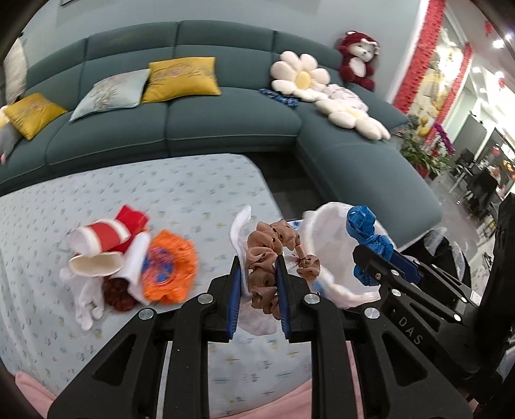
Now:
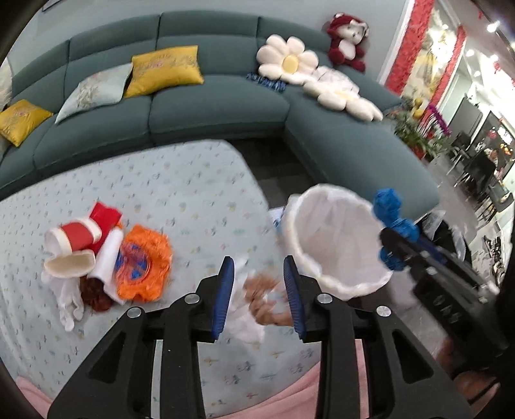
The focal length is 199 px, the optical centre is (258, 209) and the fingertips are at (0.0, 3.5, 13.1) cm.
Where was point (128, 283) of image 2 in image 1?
[154, 285]
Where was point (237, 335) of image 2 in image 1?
[258, 335]
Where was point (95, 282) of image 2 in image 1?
[119, 283]
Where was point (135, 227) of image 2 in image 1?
[163, 232]
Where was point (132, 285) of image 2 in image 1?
[158, 287]
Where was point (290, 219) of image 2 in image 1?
[307, 232]
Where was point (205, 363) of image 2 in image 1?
[226, 362]
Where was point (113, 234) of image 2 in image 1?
[141, 238]
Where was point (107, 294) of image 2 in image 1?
[131, 295]
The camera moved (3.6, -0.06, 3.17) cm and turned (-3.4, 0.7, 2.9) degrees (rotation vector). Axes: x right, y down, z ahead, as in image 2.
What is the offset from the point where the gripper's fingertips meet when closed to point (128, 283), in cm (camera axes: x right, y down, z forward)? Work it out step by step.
Match in image 1: (154, 285)
Lens distortion: too large to triangulate
Estimated depth ~ 23.7 cm
Right of the camera ~ -19.4 cm
Down from the camera ~ 11.1 cm
Offset = (right, down, depth) - fingertips = (-19.4, 11.1, 23.7) - (0.0, 3.5, 13.1) = (-19.4, 7.6, 10.6) cm
Would the fingertips close on that exact spot? no
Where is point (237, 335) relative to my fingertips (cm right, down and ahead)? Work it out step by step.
Match in image 1: (258, 335)
Lens distortion: too large to triangulate
Estimated depth ~ 24.2 cm
Right of the camera ~ -3.0 cm
Down from the camera ~ 18.0 cm
Offset = (right, down, depth) - fingertips = (-3.0, 18.0, 24.2) - (0.0, 3.5, 13.1) = (-3.0, 14.5, 11.1) cm
Would the fingertips close on that exact spot? no
